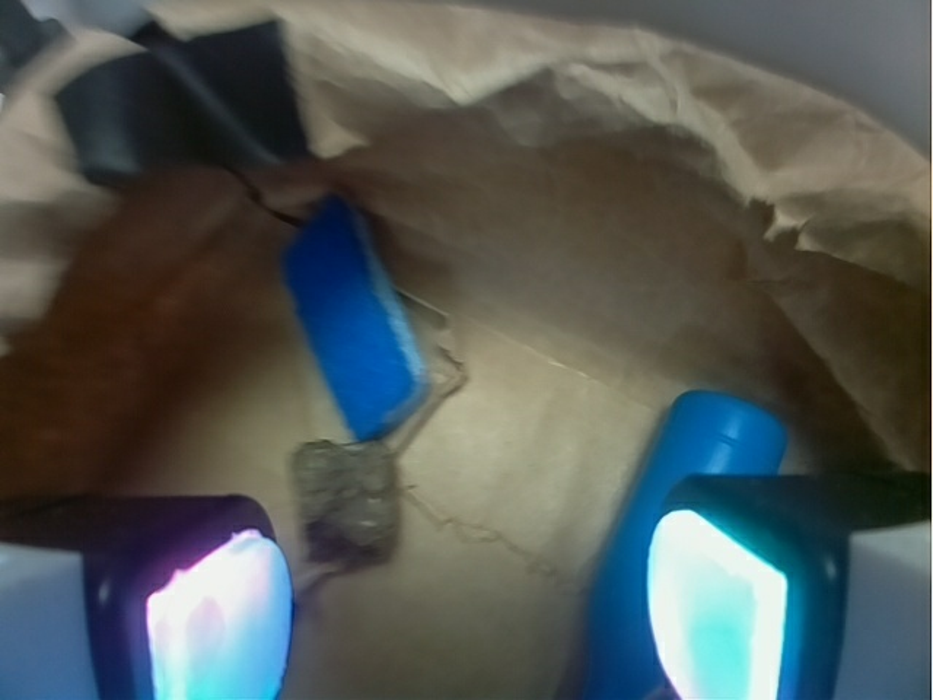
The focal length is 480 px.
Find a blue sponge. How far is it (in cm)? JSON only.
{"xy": [347, 306], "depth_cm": 14.7}
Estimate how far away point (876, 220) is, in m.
0.08
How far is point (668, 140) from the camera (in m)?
0.08
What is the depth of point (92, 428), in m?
0.15
